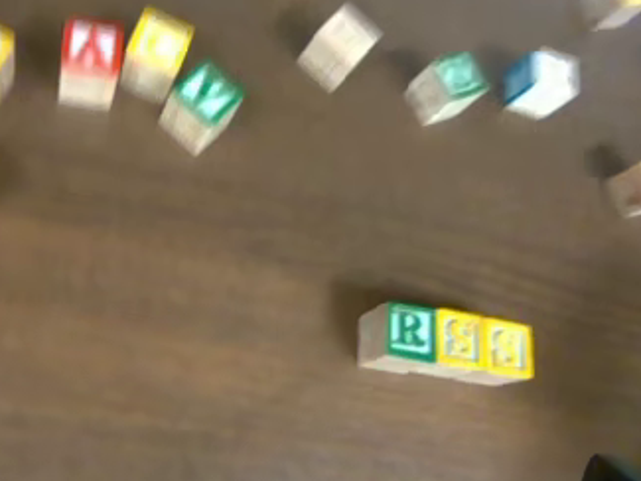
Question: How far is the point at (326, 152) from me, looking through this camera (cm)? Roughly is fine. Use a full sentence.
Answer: The scene depth at the point at (326, 152) is 41 cm.

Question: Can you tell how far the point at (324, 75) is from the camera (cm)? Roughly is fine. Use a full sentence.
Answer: In camera coordinates, the point at (324, 75) has a depth of 42 cm.

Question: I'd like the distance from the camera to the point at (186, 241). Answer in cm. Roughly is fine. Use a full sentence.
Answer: The distance between the lens and the point at (186, 241) is 35 cm.

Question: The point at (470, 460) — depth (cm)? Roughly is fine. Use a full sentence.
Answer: From the viewpoint of this photo, the point at (470, 460) is 37 cm away.

